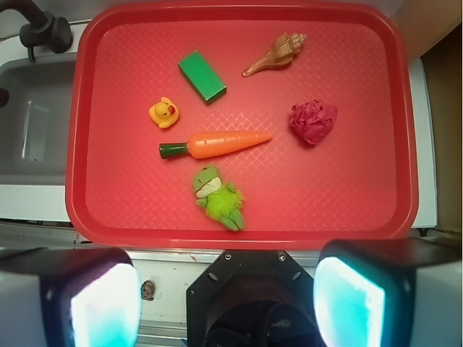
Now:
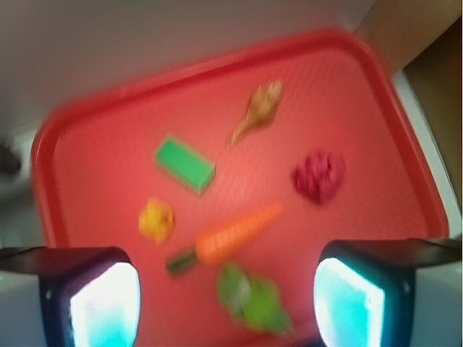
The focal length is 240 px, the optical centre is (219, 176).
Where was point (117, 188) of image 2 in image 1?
[143, 78]
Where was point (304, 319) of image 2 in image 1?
[256, 232]
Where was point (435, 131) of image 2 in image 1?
[434, 127]
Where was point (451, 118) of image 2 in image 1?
[451, 115]
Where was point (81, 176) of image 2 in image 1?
[118, 60]
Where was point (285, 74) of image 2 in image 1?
[315, 32]
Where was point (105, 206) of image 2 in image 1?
[129, 89]
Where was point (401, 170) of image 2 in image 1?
[389, 145]
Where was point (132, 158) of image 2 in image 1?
[162, 59]
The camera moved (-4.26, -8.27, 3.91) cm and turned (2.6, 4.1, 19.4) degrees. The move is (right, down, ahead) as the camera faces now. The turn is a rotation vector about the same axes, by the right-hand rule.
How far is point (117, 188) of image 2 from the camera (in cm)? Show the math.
Match in image 1: (143, 78)
Lens distortion: small
With the camera's turn undone = (143, 78) rotated by (-2.6, -4.1, -19.4) degrees = (98, 121)
Shift in y = 121 - 188 = -67 px
Pixels from centre = 121 - 176 = -55 px
Depth = (focal length * move down - pixels from centre * move ahead) / shift = (240 * (-8.27) - (-55) * 3.91) / (-67) = (-1984.8 - (-215.05)) / (-67) = -1769.75 / (-67) = 26.4 cm
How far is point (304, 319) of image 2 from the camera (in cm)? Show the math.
Match in image 1: (256, 232)
Lens distortion: too large to triangulate
Depth ≈ 23.3 cm
